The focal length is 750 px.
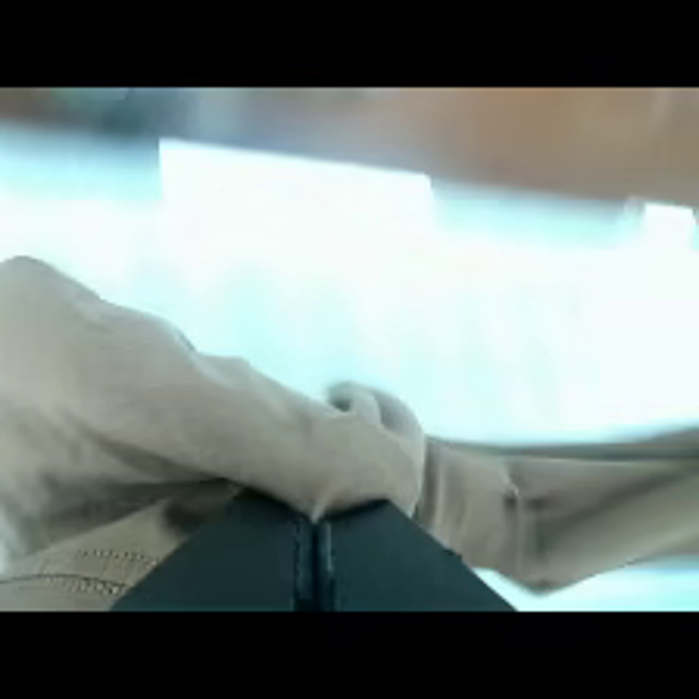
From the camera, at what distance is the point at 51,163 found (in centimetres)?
60.0
